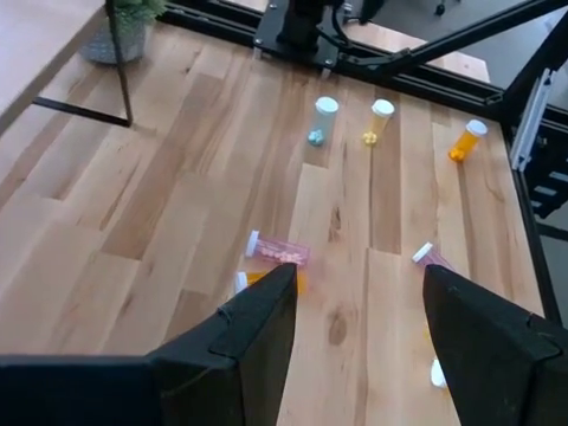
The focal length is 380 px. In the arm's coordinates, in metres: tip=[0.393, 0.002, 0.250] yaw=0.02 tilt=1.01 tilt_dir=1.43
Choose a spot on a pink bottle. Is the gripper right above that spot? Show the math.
Pink bottle: pixel (278, 252)
Spot straight below the gripper: (266, 424)
Error right in the picture ≈ -0.005 m (measured parallel to the ground, though from here the point appears right of the landing spot)
Error up in the picture ≈ 0.159 m
Picture right, in the arm's axes = (cos(yaw), sin(yaw)) = (cos(0.02), sin(0.02)) = (1.000, 0.020)
Picture up, in the arm's axes = (-sin(yaw), cos(yaw)) = (-0.020, 1.000)
Move = error right * picture right + error up * picture up = -0.005 * (1.000, 0.020) + 0.159 * (-0.020, 1.000) = (-0.008, 0.159) m
Target = tip + move = (0.393, 0.002) + (-0.008, 0.159) = (0.385, 0.161) m
Distance to move = sqrt((-0.008)^2 + 0.159^2) = 0.159 m
Lined up (within 0.02 m)? 0.159 >= 0.02, so no
